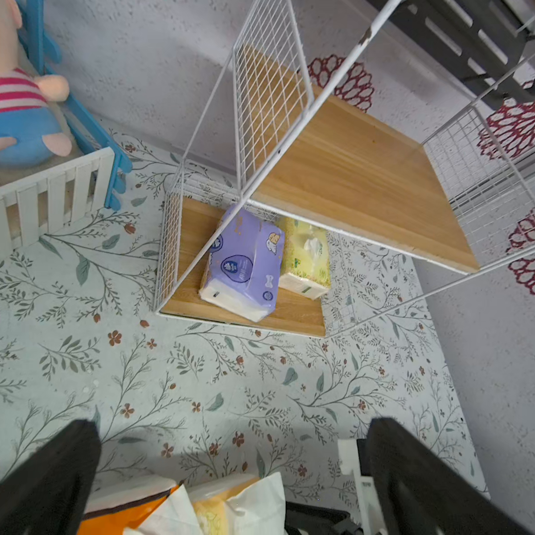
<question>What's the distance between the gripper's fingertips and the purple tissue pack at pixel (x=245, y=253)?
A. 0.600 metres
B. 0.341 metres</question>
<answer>B</answer>
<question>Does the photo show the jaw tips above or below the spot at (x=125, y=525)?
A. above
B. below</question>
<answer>A</answer>
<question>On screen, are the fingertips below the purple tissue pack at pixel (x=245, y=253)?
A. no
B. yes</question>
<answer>B</answer>
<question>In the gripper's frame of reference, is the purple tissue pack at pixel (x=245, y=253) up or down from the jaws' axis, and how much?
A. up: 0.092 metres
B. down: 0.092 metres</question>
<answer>B</answer>
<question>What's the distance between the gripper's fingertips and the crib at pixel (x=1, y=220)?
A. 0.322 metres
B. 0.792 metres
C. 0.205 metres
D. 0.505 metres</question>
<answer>A</answer>
